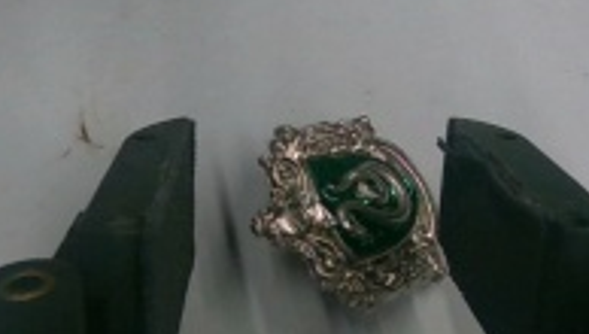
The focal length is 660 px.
Where in the image can you see a brooch? Not visible? Then just say skip.

(353, 214)

